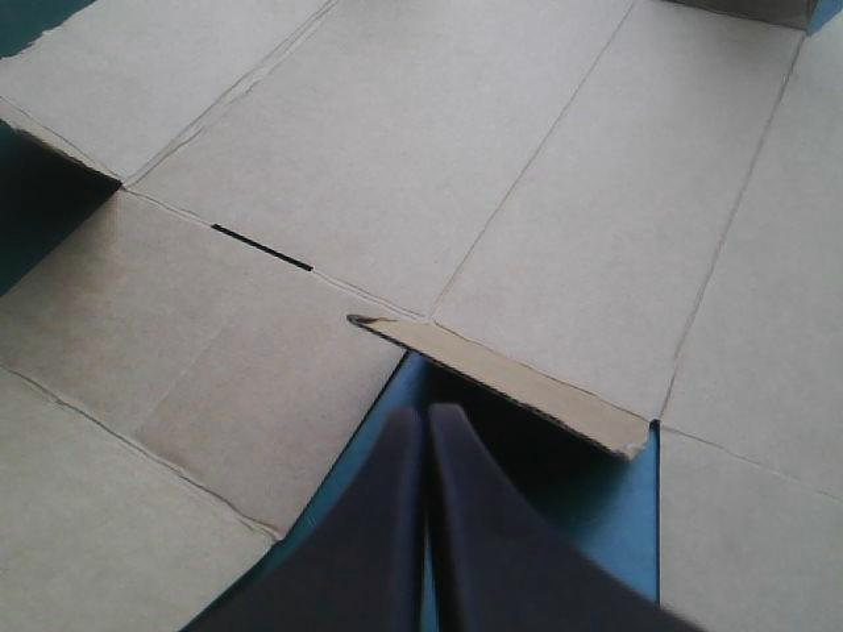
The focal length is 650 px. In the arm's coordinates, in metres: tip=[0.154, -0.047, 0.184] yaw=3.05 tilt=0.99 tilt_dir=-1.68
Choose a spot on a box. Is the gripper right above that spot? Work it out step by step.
Box: at (461, 158)
Going straight down, the gripper lands at: (417, 591)
Error right in the image ~ 0.028 m
Error up in the image ~ 0.207 m
Image right, in the arm's axes = (cos(yaw), sin(yaw)) = (cos(3.05), sin(3.05)) = (-0.996, 0.091)
Image up, in the arm's axes = (-sin(yaw), cos(yaw)) = (-0.091, -0.996)
Move = error right * image right + error up * image up = 0.028 * (-0.996, 0.091) + 0.207 * (-0.091, -0.996) = (-0.047, -0.204) m
Goal = tip + move = (0.154, -0.047) + (-0.047, -0.204) = (0.107, -0.251) m
Length of the move = sqrt((-0.047)**2 + (-0.204)**2) = 0.209 m
Lined up (within 0.02 m)? 0.209 >= 0.02, so no
